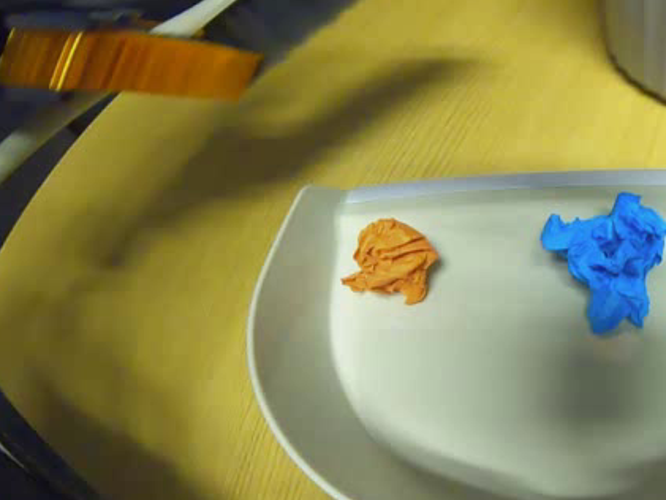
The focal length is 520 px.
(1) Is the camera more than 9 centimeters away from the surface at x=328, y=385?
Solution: Yep
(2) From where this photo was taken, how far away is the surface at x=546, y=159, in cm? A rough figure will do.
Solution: About 27 centimeters
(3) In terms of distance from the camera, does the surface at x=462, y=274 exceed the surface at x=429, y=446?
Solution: Yep
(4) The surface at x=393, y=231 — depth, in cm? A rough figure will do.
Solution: About 21 centimeters
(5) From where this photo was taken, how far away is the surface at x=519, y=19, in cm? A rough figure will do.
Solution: About 38 centimeters
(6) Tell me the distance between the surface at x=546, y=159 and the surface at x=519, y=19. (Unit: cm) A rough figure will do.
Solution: About 20 centimeters
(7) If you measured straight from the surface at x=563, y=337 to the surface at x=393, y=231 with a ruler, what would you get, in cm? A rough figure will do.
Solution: About 9 centimeters
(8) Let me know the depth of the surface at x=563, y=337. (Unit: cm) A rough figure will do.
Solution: About 17 centimeters
